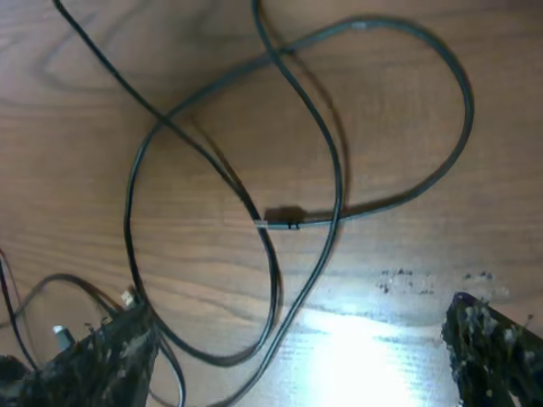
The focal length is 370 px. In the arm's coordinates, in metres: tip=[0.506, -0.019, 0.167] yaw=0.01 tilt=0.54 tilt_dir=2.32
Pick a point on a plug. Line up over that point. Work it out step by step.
Plug: at (279, 225)
Going straight down, the gripper lands at: (388, 243)
Gap right in the image ≈ -0.082 m
Gap up in the image ≈ 0.009 m
Image right, in the arm's axes = (cos(yaw), sin(yaw)) = (cos(0.01), sin(0.01)) = (1.000, 0.010)
Image up, in the arm's axes = (-sin(yaw), cos(yaw)) = (-0.010, 1.000)
Move = gap right * image right + gap up * image up = -0.082 * (1.000, 0.010) + 0.009 * (-0.010, 1.000) = (-0.082, 0.008) m
Goal = tip + move = (0.506, -0.019) + (-0.082, 0.008) = (0.424, -0.011) m
Distance to move = sqrt((-0.082)^2 + 0.008^2) = 0.082 m
Lined up before the move (within 0.02 m)? 0.082 >= 0.02, so no
